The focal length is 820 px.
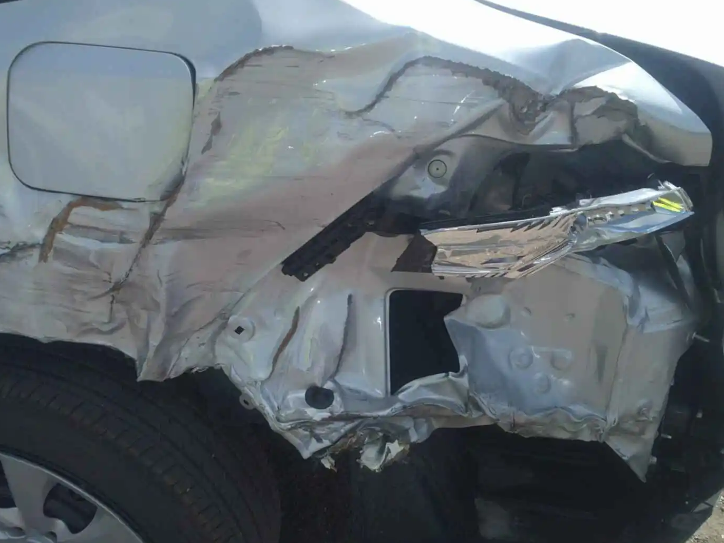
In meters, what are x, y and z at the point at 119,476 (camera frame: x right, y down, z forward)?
(-0.48, 0.41, 1.61)

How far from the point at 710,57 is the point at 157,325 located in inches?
45.0

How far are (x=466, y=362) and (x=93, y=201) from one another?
0.76m

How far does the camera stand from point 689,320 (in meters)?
1.58

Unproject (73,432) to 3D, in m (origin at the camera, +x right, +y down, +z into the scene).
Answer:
(-0.57, 0.32, 1.59)

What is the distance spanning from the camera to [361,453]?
161 cm

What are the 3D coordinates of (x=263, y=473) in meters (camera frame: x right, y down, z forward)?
(-0.22, 0.44, 1.80)

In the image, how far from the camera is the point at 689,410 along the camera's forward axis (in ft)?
5.55

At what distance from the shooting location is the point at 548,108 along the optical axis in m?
1.39

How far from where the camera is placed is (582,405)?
1586 mm

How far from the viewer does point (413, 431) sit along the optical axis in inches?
62.7

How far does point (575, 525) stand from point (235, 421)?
807 mm

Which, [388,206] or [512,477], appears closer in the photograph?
[388,206]

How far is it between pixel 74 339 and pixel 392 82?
0.77m

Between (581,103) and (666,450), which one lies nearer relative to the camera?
(581,103)

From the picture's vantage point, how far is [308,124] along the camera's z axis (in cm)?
141

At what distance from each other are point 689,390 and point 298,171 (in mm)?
914

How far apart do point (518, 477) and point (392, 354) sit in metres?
0.58

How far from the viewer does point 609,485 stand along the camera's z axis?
6.22ft

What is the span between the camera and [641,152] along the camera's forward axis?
144cm

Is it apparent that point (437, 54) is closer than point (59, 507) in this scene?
Yes
